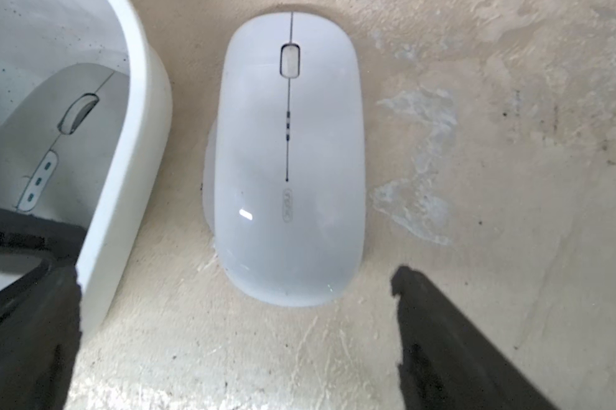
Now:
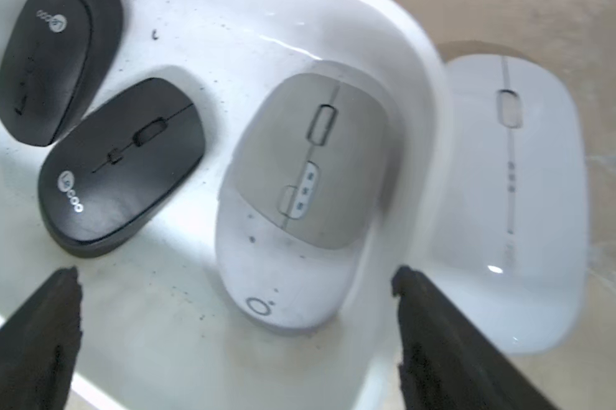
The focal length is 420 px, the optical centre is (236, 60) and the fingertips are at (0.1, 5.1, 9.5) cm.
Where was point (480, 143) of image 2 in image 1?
[266, 96]
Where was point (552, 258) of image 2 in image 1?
[329, 201]
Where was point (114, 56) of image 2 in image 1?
out of view
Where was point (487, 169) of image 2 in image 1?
[271, 121]
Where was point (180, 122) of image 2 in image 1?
out of view
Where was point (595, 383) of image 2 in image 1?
[393, 323]
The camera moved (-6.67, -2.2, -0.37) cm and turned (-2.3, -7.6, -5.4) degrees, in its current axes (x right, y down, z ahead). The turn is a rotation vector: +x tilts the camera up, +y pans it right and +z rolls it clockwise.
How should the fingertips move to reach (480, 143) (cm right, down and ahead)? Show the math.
In image 1: (266, 96)
Lens distortion: small
Corrected for the turn = (266, 96) rotated by (2.3, 7.6, 5.4) degrees = (320, 85)
Disparity in x = 320 - 480 = -160 px
Pixels from centre = 320 - 236 = 84 px
Depth = (focal length * move right - pixels from centre * move ahead) / disparity = (420 * (-6.67) - 84 * (-0.37)) / (-160) = (-2801.4 - (-31.08)) / (-160) = -2770.32 / (-160) = 17.3 cm
Right of the camera: about 10.1 cm
Down from the camera: about 3.2 cm
Offset = (right, down, depth) - fingertips = (10.1, 3.2, 17.3) - (0.1, 5.1, 9.5) = (10.0, -1.9, 7.8) cm
If I closed now, would that point be between the fingertips? no
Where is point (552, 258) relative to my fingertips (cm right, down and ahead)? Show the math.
In image 1: (329, 201)
Lens distortion: small
Corrected for the turn = (329, 201) rotated by (2.3, 7.6, 5.4) degrees = (374, 198)
Disparity in x = 374 - 552 = -178 px
Pixels from centre = 374 - 236 = 138 px
Depth = (focal length * move right - pixels from centre * move ahead) / disparity = (420 * (-6.67) - 138 * (-0.37)) / (-178) = (-2801.4 - (-51.06)) / (-178) = -2750.34 / (-178) = 15.5 cm
Right of the camera: about 11.7 cm
Down from the camera: about 6.8 cm
Offset = (right, down, depth) - fingertips = (11.7, 6.8, 15.5) - (0.1, 5.1, 9.5) = (11.6, 1.7, 6.0) cm
If I closed now, would that point be between the fingertips? no
